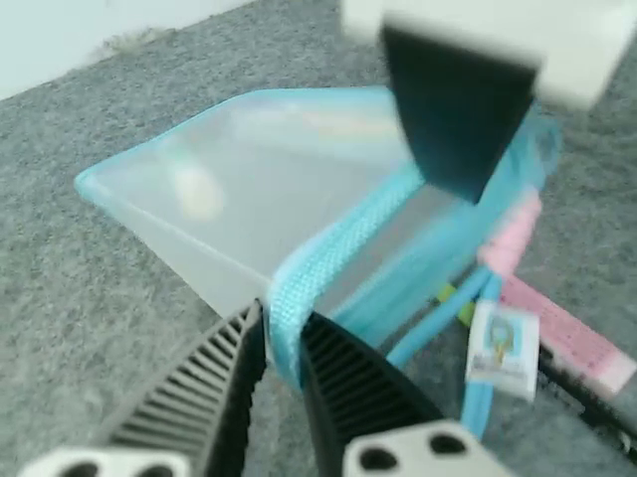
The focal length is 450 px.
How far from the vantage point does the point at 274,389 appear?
17.7 cm

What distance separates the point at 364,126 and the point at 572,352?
0.456 ft

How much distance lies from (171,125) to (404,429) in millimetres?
257

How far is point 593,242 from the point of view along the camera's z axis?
18.7cm

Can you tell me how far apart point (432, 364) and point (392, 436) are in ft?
0.343

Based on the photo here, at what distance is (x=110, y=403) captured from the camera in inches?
7.32

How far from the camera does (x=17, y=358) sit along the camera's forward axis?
204 mm

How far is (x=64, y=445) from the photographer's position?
0.179 metres

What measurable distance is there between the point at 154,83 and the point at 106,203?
10.3 cm

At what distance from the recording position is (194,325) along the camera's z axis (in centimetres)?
19.7

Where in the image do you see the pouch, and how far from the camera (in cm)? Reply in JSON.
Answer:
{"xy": [250, 190], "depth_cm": 21.7}

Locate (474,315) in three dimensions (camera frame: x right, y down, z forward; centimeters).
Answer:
(6.1, 3.1, 17.5)

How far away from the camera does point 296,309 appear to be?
0.355 ft

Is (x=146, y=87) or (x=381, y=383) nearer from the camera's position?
(x=381, y=383)

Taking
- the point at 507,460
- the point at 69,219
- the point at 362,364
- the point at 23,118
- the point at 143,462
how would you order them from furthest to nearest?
the point at 23,118
the point at 69,219
the point at 507,460
the point at 362,364
the point at 143,462

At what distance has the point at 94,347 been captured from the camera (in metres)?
0.201

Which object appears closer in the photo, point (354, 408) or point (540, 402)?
point (354, 408)

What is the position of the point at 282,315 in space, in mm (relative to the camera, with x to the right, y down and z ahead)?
(-8, 19, 109)
